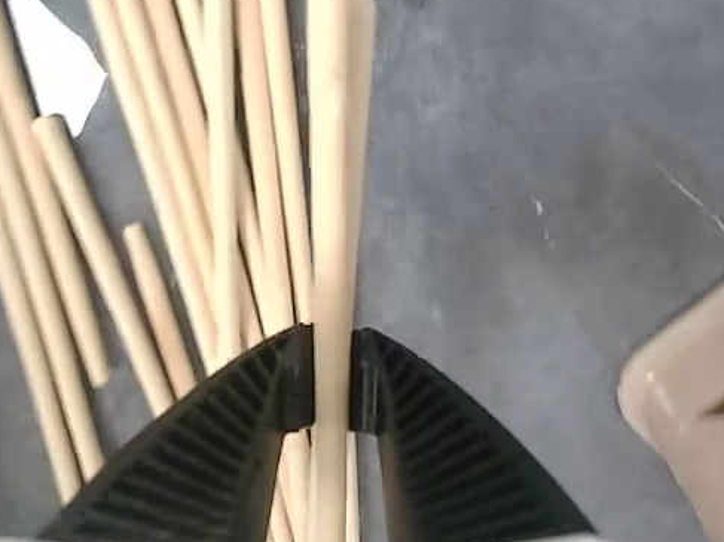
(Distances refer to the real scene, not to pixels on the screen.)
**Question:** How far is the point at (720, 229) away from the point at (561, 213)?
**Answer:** Looks like 1.6 inches.

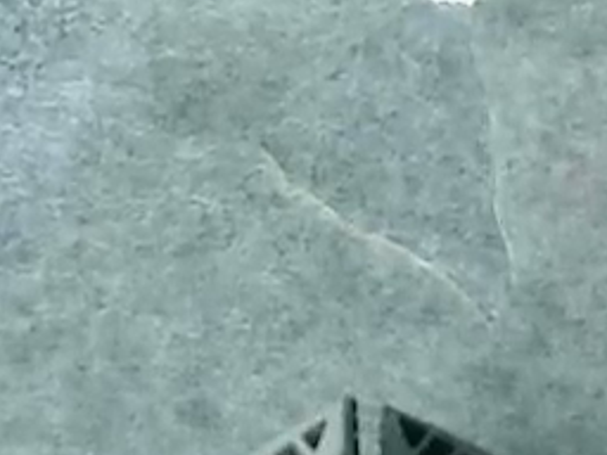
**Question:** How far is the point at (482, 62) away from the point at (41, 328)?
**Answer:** Looks like 3.1 inches.

